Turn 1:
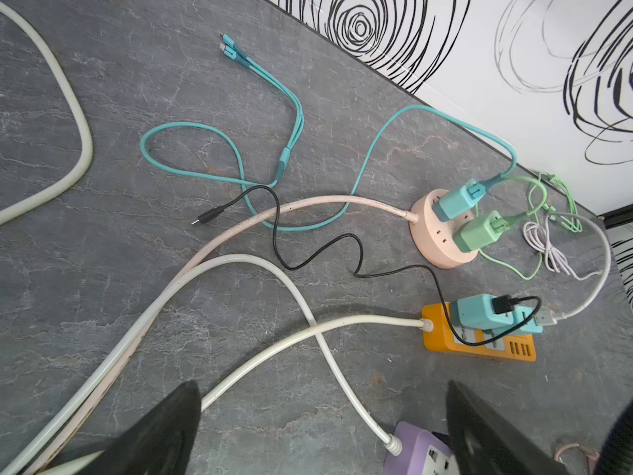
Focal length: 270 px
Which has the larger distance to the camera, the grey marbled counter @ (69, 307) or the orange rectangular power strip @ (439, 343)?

the orange rectangular power strip

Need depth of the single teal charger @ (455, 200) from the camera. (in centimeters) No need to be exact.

around 31 centimeters

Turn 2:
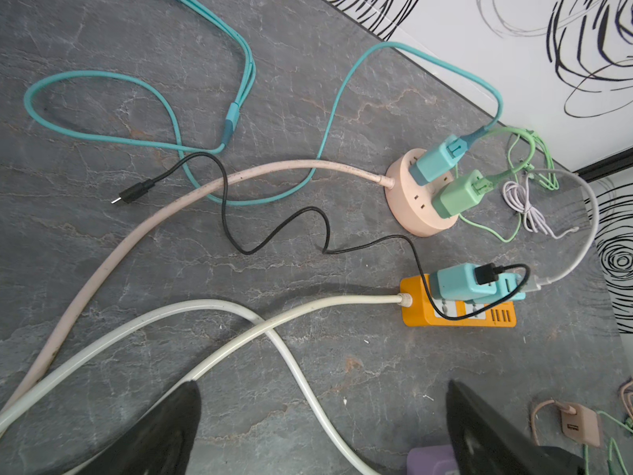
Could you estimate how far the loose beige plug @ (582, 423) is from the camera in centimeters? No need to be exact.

around 33 centimeters

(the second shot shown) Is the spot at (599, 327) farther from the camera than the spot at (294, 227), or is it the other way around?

the spot at (599, 327)

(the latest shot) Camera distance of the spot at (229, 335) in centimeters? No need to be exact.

around 21 centimeters

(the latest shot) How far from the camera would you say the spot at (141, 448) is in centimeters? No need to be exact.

around 7 centimeters

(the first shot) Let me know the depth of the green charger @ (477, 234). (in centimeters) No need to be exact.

around 31 centimeters

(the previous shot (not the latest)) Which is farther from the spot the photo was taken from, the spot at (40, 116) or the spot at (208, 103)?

the spot at (208, 103)

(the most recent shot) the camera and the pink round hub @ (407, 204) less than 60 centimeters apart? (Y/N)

Y

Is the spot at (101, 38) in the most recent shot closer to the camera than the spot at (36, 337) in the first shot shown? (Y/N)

N

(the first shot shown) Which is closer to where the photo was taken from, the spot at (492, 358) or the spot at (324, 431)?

the spot at (324, 431)

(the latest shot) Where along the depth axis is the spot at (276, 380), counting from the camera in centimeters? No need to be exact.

around 21 centimeters

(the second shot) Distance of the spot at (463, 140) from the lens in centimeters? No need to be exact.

around 26 centimeters

